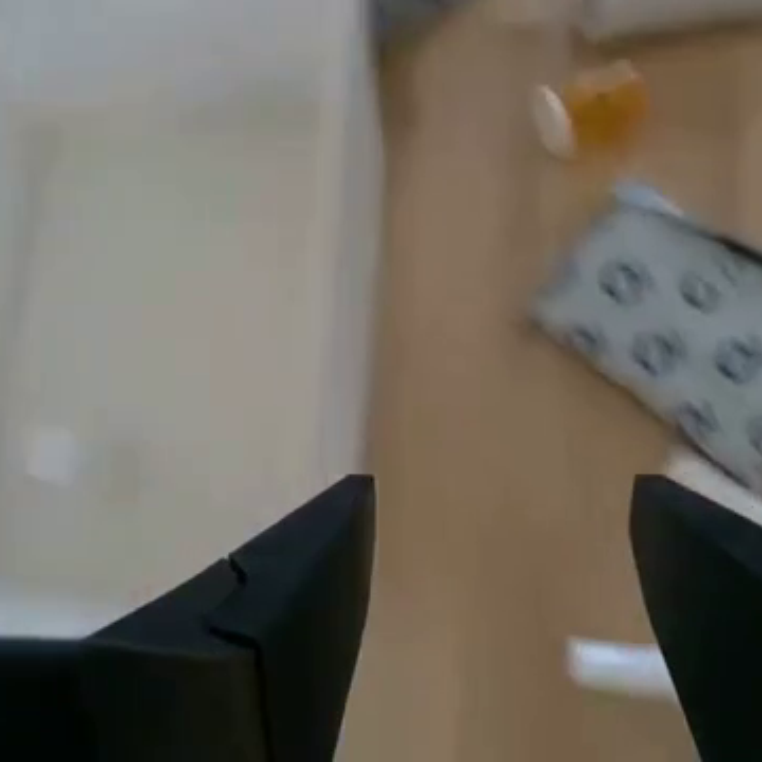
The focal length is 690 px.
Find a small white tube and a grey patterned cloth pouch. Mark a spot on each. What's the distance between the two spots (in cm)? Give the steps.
Small white tube: pixel (617, 667), depth ≈ 38.9 cm
Grey patterned cloth pouch: pixel (678, 307), depth ≈ 41.7 cm
Gap in the image plane ≈ 21.3 cm
Depth gap = 41.7 − 38.9 = 2.8 cm
Total distance = √(gap in the image plane² + depth gap²) = √(21.3² + 2.8²) = 21.5 cm
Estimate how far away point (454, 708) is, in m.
0.41
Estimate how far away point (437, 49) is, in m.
0.52
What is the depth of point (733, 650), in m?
0.07
